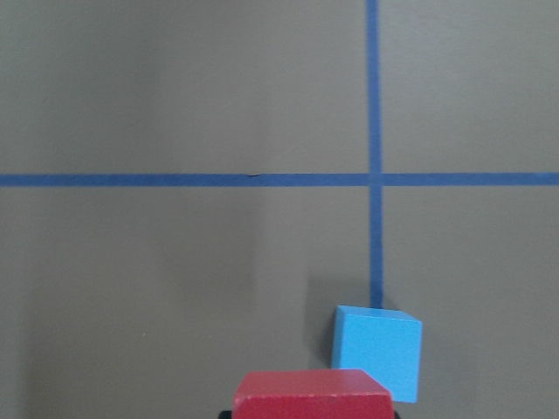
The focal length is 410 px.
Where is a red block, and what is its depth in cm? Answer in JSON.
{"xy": [311, 393], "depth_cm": 13.5}
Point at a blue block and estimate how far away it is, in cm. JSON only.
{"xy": [377, 340], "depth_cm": 25.3}
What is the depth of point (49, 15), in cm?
33.8
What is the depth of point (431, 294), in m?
0.303
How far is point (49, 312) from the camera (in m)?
0.310
